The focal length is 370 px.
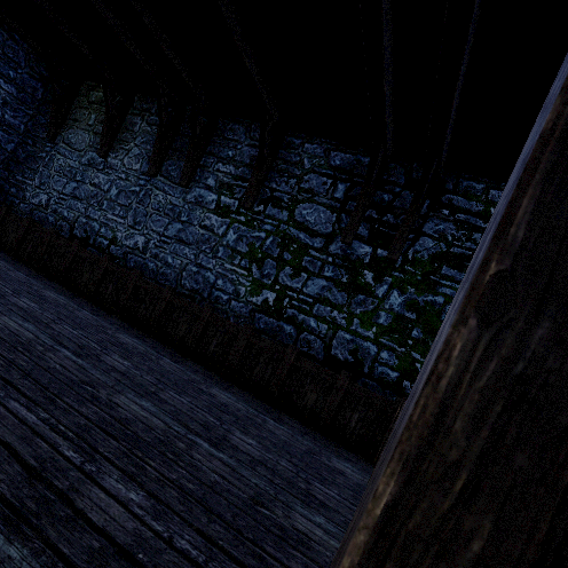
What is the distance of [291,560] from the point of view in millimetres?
2222

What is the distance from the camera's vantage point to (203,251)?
7822 millimetres

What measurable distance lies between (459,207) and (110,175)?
7.85 metres

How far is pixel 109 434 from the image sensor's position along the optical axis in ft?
8.95

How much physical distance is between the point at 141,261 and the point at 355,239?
4739 mm

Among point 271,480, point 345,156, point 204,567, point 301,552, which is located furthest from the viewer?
point 345,156

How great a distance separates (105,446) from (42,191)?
9514mm

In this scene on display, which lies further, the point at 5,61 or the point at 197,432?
the point at 5,61

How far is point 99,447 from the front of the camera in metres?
2.46

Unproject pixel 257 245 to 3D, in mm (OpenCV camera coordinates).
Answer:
(-551, -765, 7492)

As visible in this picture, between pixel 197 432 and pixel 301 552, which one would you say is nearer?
pixel 301 552

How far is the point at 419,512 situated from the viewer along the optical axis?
0.67m

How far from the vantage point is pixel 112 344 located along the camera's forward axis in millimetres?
5343

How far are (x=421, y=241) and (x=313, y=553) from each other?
540 cm

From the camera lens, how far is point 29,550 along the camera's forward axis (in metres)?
1.45

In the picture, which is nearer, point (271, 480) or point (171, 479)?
point (171, 479)

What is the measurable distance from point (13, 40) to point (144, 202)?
548 cm

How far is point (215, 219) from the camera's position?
7.92 meters

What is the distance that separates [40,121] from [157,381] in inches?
373

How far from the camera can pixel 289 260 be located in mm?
7216

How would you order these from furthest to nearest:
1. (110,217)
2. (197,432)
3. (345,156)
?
(110,217)
(345,156)
(197,432)

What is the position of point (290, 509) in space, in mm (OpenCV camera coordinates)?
(53, 1845, 2879)

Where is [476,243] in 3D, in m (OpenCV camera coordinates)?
(3.21, -0.66, 6.34)
